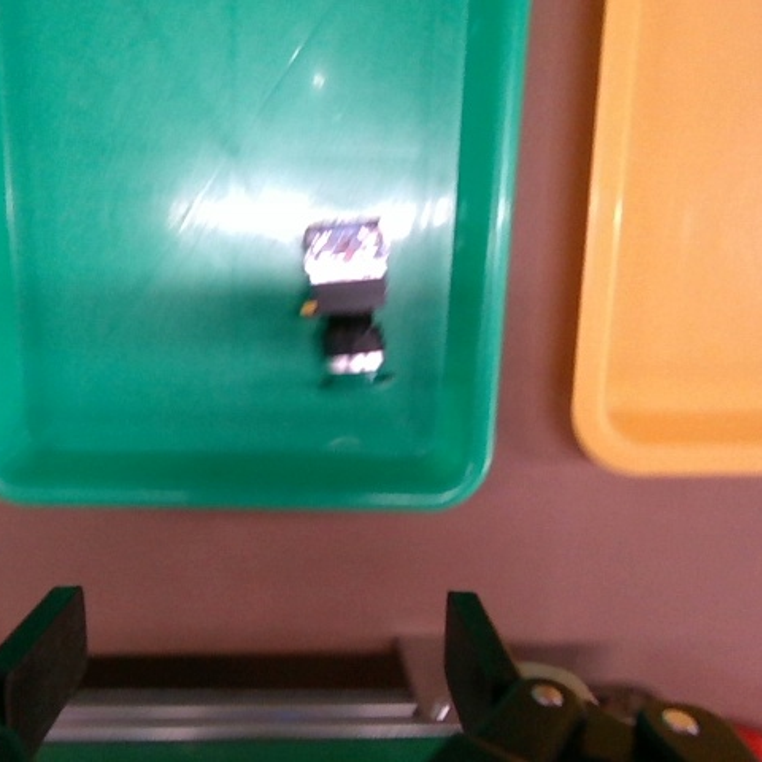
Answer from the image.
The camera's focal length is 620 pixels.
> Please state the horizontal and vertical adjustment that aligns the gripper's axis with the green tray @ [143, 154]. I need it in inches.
To line the gripper up with the green tray @ [143, 154] in its own frame, it should move 3 inches to the left and 6 inches up.
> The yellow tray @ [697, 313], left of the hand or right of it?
To reach the yellow tray @ [697, 313], the hand has to go right.
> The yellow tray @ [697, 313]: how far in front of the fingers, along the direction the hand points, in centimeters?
The along-axis distance from the fingertips to the yellow tray @ [697, 313] works out to 15 centimeters.
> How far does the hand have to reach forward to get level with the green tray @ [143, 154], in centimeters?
Along the gripper's pointing direction, the green tray @ [143, 154] lies ahead of the fingertips by 14 centimeters.
